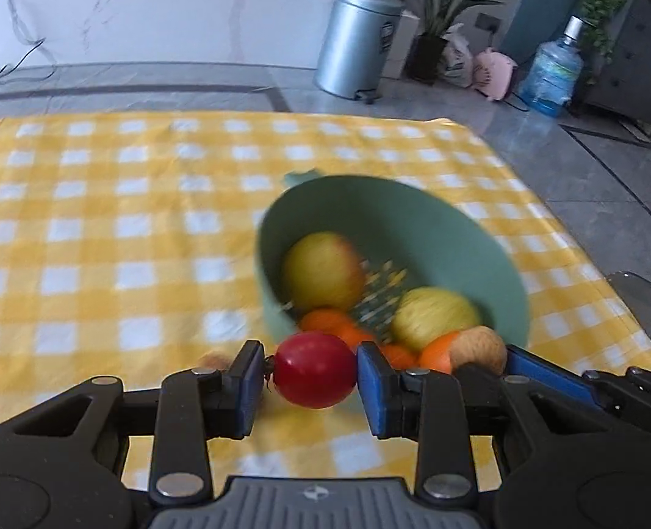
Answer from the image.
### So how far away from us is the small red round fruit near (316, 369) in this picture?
0.142 metres

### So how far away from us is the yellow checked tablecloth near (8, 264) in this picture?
0.304 metres

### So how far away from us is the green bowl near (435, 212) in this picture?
0.374 metres

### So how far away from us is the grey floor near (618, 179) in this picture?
1.919 metres

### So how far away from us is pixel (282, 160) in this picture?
0.492 metres

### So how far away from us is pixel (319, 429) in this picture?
0.288 metres

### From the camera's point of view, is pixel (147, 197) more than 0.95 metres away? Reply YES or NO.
NO

